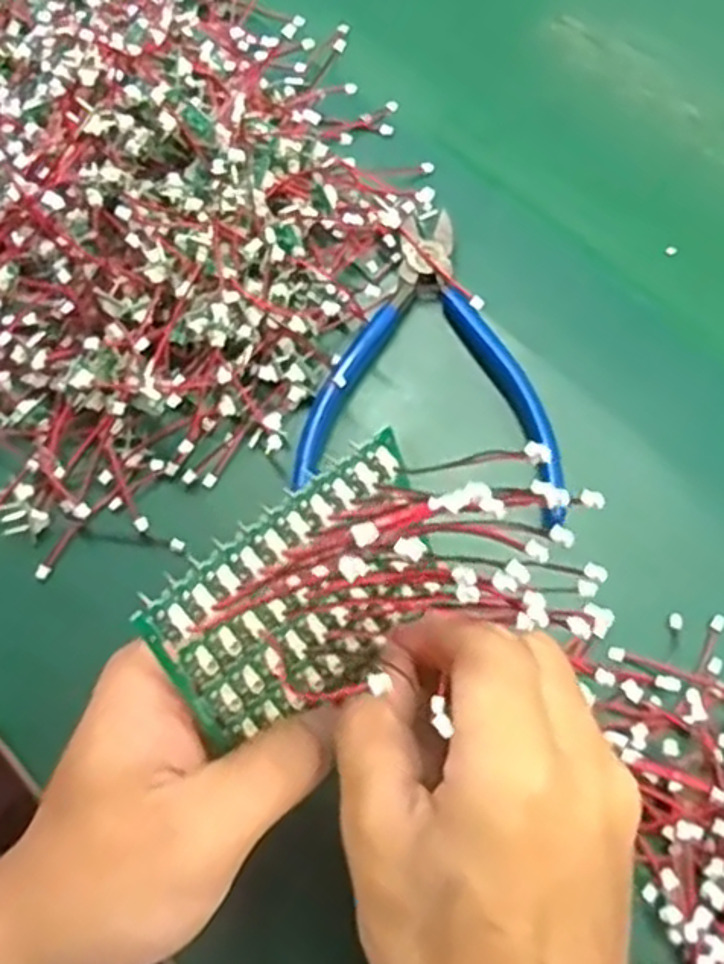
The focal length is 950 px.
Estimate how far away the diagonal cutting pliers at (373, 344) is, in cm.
39.0
